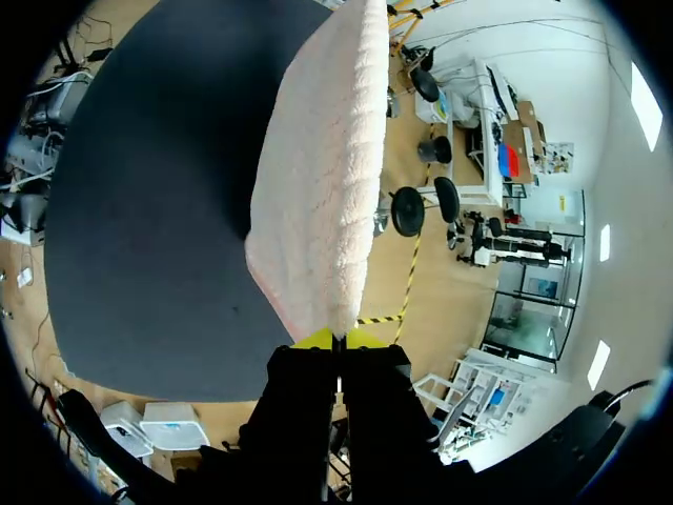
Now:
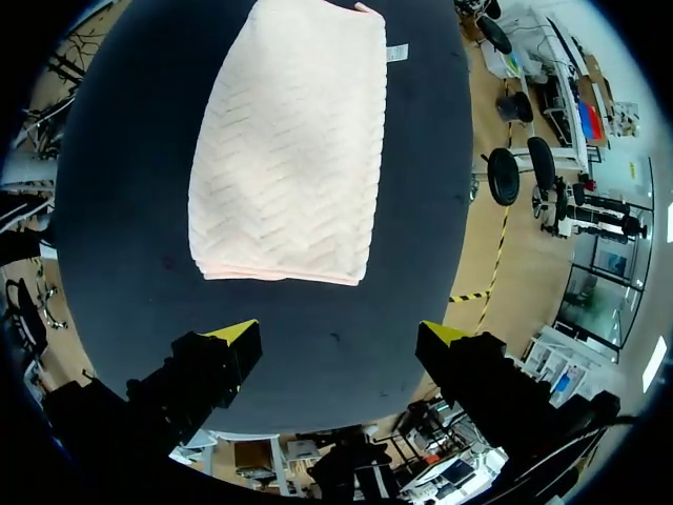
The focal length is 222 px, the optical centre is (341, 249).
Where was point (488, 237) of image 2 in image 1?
[396, 266]
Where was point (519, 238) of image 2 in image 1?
[433, 267]
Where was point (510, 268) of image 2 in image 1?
[424, 295]
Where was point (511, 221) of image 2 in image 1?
[423, 252]
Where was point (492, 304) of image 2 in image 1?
[406, 327]
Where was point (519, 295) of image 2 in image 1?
[436, 319]
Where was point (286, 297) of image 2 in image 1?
[205, 278]
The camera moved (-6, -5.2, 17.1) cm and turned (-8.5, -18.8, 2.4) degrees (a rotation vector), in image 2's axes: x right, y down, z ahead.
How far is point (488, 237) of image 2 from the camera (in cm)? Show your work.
Match in image 1: (396, 266)
Lens distortion: too large to triangulate
Depth ≈ 134.0 cm
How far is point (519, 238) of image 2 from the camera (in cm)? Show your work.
Match in image 1: (433, 267)
Lens distortion: too large to triangulate
Depth ≈ 149.2 cm
